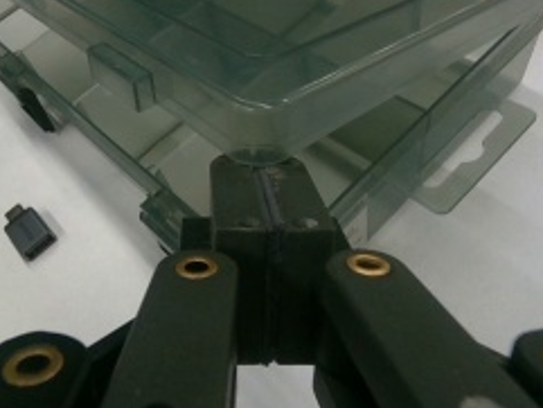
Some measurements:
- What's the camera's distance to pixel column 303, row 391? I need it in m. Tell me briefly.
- Pixel column 303, row 391 sits 0.142 metres from the camera.
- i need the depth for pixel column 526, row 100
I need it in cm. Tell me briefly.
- The distance between the lens and pixel column 526, row 100 is 18.7 centimetres.
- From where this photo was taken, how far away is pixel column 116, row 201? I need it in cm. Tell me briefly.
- From where the picture was taken, pixel column 116, row 201 is about 19.1 centimetres away.
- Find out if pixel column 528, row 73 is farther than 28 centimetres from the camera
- no
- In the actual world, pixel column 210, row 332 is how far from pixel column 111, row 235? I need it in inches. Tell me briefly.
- The estimated distance from pixel column 111, row 235 to pixel column 210, row 332 is 5.2 inches.
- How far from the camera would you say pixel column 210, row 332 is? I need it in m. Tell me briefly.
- Pixel column 210, row 332 sits 0.061 metres from the camera.
